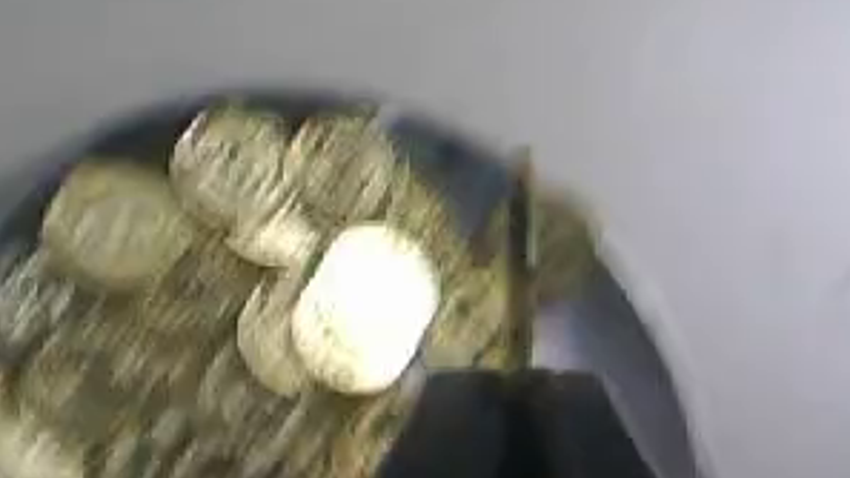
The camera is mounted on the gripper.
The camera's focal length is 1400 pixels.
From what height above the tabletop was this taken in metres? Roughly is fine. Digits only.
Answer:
0.33
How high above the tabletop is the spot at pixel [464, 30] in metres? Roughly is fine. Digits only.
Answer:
0.00
